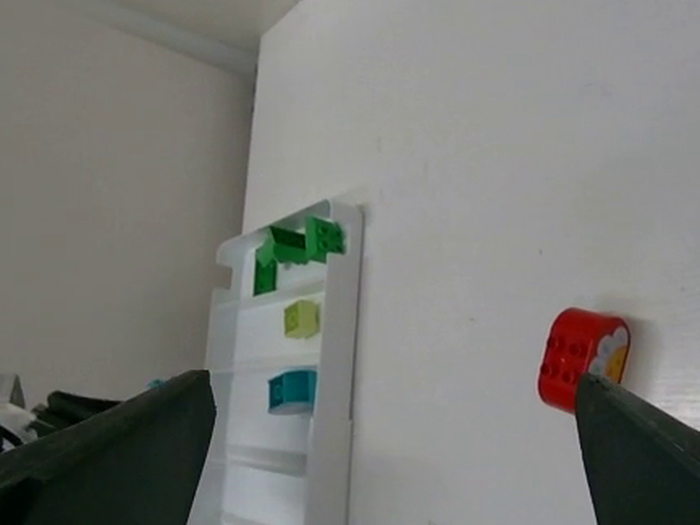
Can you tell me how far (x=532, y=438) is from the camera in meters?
0.407

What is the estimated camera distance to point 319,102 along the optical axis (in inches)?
29.59

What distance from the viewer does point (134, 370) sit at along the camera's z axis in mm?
815

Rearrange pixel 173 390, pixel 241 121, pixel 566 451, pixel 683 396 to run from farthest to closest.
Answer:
pixel 241 121 → pixel 566 451 → pixel 683 396 → pixel 173 390

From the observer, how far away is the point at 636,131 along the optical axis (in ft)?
1.276

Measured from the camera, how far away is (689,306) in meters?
0.336

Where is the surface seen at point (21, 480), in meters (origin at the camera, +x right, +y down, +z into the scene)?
(-0.043, 0.029, 0.086)

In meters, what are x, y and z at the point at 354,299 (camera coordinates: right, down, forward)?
(0.005, 0.036, 0.604)

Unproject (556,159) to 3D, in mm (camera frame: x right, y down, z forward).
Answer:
(145, -73, 438)

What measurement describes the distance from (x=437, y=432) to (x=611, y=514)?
0.381 meters

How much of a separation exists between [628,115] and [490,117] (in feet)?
0.423

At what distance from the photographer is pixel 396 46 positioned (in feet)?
2.099

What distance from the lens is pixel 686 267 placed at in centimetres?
34.3

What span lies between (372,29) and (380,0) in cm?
3.0

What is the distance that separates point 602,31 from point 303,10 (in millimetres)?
497

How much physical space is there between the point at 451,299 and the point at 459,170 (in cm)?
10.8

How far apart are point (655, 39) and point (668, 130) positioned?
6.4 centimetres

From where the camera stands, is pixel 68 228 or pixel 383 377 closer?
pixel 383 377

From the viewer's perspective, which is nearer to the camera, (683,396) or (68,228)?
(683,396)

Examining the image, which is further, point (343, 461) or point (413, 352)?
point (343, 461)

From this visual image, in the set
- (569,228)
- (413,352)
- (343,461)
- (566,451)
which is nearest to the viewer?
(566,451)

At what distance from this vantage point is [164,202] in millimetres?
882

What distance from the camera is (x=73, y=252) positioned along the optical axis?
80.7 centimetres
